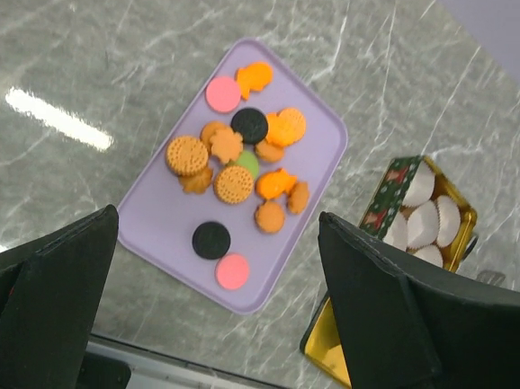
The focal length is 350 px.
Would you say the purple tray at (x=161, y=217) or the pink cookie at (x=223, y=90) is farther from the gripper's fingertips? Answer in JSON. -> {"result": "pink cookie"}
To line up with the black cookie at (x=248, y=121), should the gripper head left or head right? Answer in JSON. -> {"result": "right"}
